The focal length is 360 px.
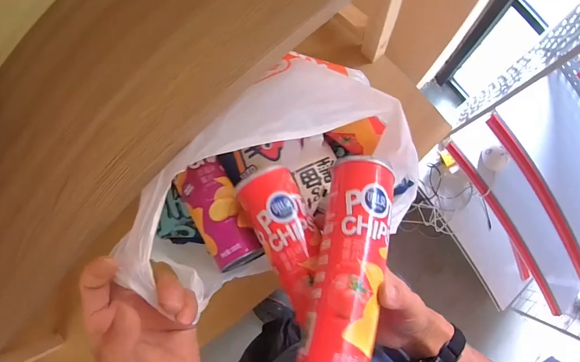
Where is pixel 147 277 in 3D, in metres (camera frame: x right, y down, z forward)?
(-0.098, 0.067, 0.224)

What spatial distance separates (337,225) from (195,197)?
0.605 ft

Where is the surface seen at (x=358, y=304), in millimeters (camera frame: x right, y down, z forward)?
(60, 101, 282)

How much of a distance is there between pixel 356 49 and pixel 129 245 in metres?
0.579

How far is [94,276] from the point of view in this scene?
215 mm

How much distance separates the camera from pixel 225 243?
15.81 inches

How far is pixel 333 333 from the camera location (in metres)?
0.270

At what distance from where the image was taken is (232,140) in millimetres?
349

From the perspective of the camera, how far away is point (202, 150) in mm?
337

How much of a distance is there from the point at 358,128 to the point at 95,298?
37.8 centimetres

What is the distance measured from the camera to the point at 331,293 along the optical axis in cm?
29.0

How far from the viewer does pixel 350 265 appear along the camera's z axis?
0.982 ft

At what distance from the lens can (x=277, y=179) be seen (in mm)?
379

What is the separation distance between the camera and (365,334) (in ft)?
0.909

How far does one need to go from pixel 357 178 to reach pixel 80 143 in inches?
11.47

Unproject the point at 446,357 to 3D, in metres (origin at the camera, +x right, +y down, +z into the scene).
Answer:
(0.189, 0.191, 0.340)
